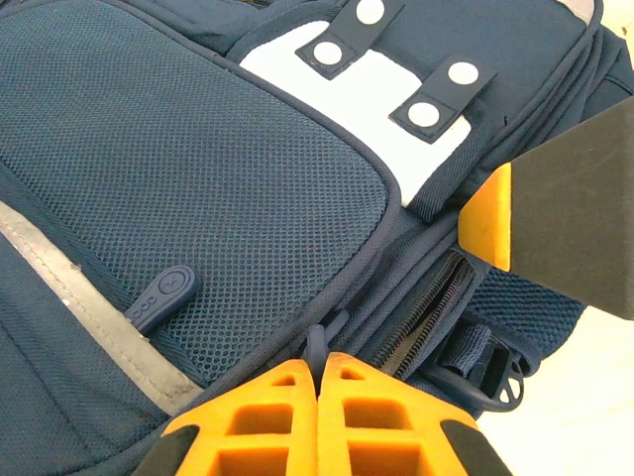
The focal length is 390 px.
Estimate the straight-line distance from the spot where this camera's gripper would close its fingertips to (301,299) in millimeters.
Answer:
29

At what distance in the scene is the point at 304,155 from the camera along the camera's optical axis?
14.9 centimetres

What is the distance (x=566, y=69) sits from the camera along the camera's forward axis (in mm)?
190

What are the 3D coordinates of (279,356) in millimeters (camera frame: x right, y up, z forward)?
(-10, -35, 111)

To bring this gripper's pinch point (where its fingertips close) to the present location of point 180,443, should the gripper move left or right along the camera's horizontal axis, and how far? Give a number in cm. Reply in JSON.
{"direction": "left", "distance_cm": 2.1}

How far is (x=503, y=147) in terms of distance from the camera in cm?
17.6

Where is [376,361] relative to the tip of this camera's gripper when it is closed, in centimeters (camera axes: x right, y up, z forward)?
(2.0, -0.7, 3.3)

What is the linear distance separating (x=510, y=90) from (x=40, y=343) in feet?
0.726

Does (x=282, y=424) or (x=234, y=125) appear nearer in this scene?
(x=282, y=424)

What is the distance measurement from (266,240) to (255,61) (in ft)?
0.350

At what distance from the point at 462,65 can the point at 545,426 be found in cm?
19.2

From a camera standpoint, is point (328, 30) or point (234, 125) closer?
point (234, 125)

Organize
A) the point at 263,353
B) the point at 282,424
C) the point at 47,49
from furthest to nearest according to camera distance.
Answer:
the point at 47,49 → the point at 263,353 → the point at 282,424

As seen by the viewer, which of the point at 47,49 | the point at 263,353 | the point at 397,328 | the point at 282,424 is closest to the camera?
the point at 282,424

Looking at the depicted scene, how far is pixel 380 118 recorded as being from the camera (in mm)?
178

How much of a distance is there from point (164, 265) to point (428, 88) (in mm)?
144

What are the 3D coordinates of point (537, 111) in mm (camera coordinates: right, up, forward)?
(107, 59, 182)

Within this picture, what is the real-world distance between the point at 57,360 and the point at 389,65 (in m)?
0.187

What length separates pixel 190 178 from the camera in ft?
0.471

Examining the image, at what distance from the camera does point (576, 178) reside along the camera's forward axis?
0.105 metres

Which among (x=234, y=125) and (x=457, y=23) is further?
(x=457, y=23)

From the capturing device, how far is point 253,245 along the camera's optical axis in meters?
0.130

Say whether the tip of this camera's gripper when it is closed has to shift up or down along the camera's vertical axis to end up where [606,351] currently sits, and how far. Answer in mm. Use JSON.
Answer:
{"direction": "down", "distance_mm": 32}

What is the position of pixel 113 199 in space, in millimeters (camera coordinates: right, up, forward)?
(-72, 13, 139)

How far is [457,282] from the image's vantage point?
0.477 ft

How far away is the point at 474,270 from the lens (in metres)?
0.148

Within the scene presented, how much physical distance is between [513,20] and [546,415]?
213mm
